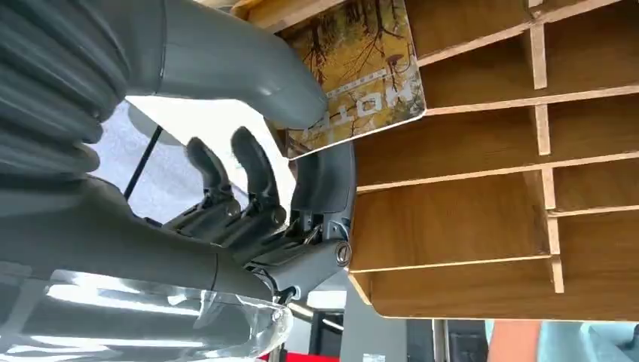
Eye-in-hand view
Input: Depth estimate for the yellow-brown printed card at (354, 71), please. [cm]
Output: That's 13.6 cm.
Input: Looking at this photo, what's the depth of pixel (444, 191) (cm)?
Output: That's 18.8 cm.
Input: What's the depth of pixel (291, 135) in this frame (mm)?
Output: Around 142 mm.
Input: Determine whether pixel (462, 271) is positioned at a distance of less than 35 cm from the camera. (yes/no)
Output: yes
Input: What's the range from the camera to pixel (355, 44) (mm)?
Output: 137 mm or so.
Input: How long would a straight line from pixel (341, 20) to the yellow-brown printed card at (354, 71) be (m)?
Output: Just about 0.025 m.
